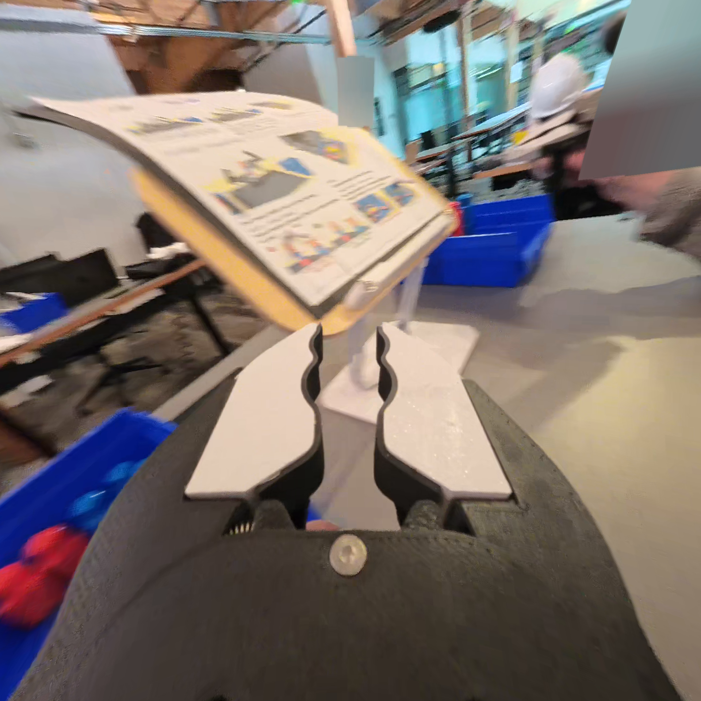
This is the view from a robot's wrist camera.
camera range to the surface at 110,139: 275 mm
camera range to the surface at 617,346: 354 mm
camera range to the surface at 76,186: 3330 mm
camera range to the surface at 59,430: 2214 mm
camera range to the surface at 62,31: 2998 mm
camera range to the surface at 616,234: 580 mm
